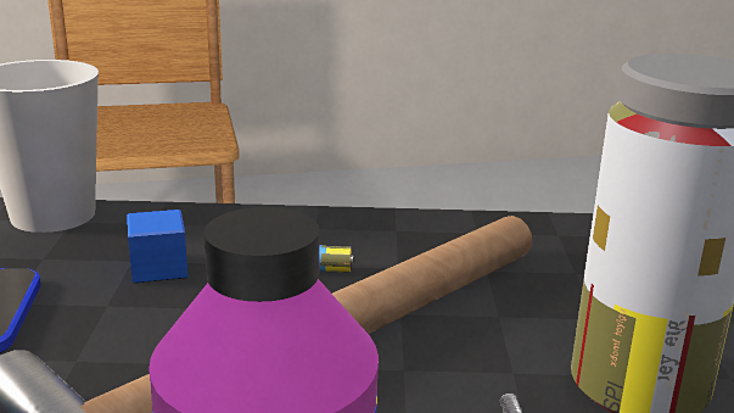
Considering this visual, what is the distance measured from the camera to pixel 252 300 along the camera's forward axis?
0.216 metres

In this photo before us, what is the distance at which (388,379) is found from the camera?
38.5 centimetres

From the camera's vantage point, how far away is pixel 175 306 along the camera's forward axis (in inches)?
17.30

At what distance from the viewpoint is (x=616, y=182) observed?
33.1 cm

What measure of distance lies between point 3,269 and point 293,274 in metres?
0.295

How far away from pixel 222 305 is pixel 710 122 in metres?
0.188

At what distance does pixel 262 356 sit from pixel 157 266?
0.848 ft

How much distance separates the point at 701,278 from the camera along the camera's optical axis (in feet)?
1.074

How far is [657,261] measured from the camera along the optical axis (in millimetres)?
327

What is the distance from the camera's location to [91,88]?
49.9 cm

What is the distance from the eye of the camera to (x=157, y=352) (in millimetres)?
235

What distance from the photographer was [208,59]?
227.7 centimetres

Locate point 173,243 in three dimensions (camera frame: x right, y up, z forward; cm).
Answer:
(-10.3, -1.9, 45.6)

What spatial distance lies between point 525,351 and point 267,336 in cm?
22.1

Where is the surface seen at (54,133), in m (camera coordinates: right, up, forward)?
(-0.178, 0.041, 0.487)

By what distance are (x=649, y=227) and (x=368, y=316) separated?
0.456 feet

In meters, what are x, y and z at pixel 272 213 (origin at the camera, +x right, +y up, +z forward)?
(-0.026, -0.002, 0.234)
